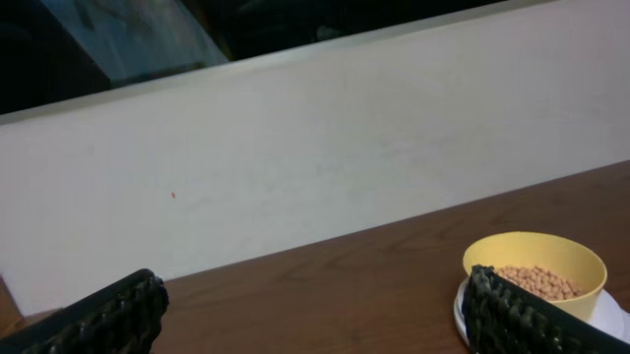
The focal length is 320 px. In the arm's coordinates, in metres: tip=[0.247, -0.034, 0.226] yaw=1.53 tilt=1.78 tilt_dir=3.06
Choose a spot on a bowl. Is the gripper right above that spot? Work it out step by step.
Bowl: at (519, 249)
Where the gripper would land: below the picture
Error right in the picture ≈ 0.203 m
Error up in the picture ≈ 0.252 m
Picture right, in the arm's axes = (cos(yaw), sin(yaw)) = (cos(1.53), sin(1.53)) = (0.041, 0.999)
Picture up, in the arm's axes = (-sin(yaw), cos(yaw)) = (-0.999, 0.041)
Move = error right · picture right + error up · picture up = 0.203 · (0.041, 0.999) + 0.252 · (-0.999, 0.041) = (-0.243, 0.213) m
Target = tip + move = (0.247, -0.034) + (-0.243, 0.213) = (0.004, 0.179) m
Distance to move = √((-0.243)² + 0.213²) = 0.323 m
Lined up (within 0.02 m)? 0.323 ≥ 0.02, so no
